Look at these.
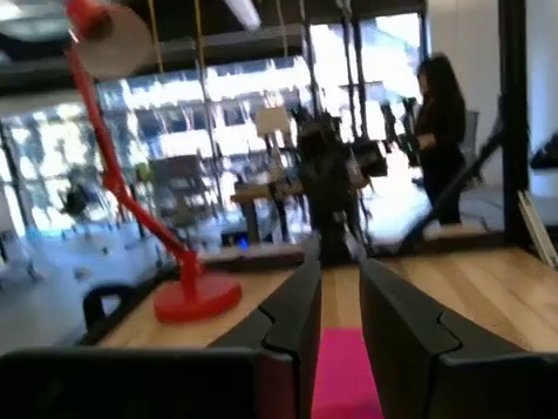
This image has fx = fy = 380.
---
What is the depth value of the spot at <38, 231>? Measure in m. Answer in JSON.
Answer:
{"estimate_m": 4.86}
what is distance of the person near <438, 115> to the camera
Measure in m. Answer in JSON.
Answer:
{"estimate_m": 2.27}
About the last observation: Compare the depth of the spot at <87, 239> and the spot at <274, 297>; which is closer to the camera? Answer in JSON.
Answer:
{"estimate": "spot at <274, 297>"}
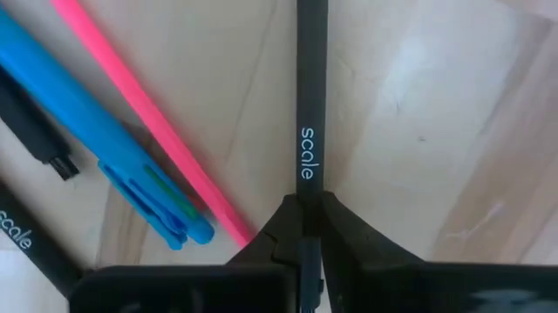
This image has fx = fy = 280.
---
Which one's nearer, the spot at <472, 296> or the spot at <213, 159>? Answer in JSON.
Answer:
{"estimate": "spot at <472, 296>"}
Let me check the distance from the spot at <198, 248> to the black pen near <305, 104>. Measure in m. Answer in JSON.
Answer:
{"estimate_m": 0.07}
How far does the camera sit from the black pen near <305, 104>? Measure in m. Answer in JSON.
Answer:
{"estimate_m": 0.09}
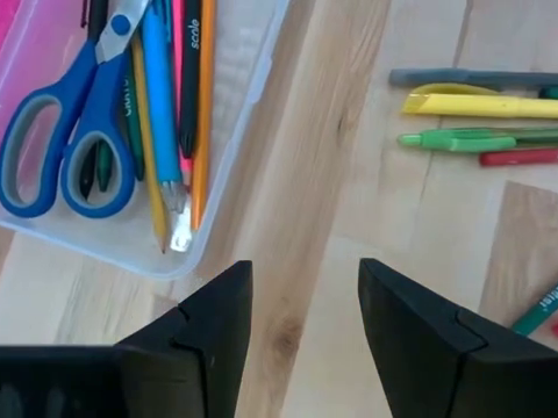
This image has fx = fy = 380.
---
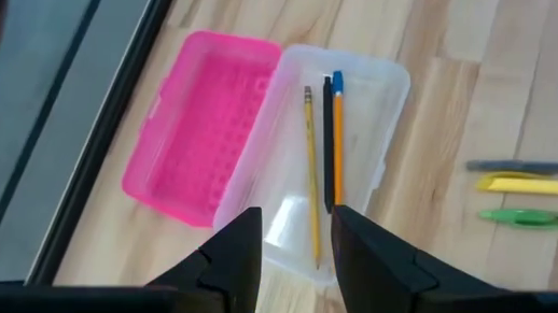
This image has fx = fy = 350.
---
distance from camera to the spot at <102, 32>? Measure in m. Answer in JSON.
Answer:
{"estimate_m": 1.88}
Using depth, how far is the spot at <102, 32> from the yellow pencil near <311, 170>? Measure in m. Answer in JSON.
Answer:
{"estimate_m": 1.96}
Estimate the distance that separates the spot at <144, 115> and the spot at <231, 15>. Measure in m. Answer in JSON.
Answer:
{"estimate_m": 0.17}
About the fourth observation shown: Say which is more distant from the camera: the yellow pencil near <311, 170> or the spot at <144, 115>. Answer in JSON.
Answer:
{"estimate": "spot at <144, 115>"}
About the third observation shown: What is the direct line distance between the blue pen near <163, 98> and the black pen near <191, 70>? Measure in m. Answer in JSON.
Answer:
{"estimate_m": 0.02}
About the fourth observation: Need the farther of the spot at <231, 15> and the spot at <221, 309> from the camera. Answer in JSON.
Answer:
{"estimate": "spot at <231, 15>"}
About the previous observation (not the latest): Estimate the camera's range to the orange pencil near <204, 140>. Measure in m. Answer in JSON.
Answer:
{"estimate_m": 0.21}
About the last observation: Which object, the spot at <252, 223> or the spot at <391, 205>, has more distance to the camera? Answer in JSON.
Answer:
{"estimate": "spot at <391, 205>"}
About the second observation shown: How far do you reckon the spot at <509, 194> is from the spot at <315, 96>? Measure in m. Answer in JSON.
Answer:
{"estimate_m": 0.08}
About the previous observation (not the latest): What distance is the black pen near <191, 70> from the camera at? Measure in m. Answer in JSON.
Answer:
{"estimate_m": 0.21}
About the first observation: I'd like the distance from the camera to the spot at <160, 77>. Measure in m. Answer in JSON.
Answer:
{"estimate_m": 4.43}
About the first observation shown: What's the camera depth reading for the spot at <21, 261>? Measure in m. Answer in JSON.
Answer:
{"estimate_m": 4.51}
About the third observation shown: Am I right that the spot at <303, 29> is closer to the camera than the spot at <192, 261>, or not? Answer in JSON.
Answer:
{"estimate": false}
